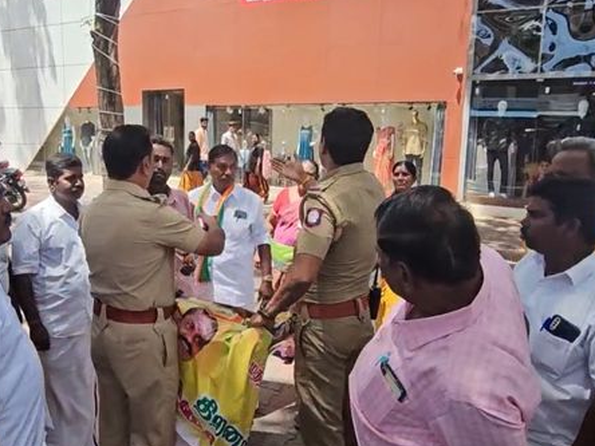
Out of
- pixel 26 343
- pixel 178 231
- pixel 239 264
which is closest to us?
pixel 26 343

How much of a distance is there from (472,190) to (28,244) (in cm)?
1064

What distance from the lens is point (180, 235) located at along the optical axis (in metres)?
2.41

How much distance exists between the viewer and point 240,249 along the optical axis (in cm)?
420

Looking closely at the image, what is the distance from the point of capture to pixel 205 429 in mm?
2604

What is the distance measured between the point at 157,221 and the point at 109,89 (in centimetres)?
299

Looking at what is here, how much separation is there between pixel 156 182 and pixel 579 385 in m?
2.37

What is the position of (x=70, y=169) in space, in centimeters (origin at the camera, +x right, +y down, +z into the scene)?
(-121, -29, 294)

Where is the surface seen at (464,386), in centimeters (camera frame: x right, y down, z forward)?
(31, 31, 117)

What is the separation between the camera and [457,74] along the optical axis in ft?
38.5

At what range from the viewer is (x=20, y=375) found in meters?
1.53

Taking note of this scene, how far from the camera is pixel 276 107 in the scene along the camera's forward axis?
45.2ft

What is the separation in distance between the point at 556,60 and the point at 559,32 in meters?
0.50

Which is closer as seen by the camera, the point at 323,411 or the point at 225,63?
the point at 323,411

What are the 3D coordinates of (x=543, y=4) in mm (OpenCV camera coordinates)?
(4426, -3996, 11105)

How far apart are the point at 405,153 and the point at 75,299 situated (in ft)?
33.5

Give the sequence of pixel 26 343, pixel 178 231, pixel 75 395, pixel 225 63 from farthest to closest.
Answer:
pixel 225 63 → pixel 75 395 → pixel 178 231 → pixel 26 343

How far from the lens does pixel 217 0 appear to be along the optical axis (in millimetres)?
13830

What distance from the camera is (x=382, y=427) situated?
1312mm

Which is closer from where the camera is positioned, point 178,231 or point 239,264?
point 178,231

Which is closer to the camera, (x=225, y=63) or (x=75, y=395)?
(x=75, y=395)

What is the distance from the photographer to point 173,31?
1456cm

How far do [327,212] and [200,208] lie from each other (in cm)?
185
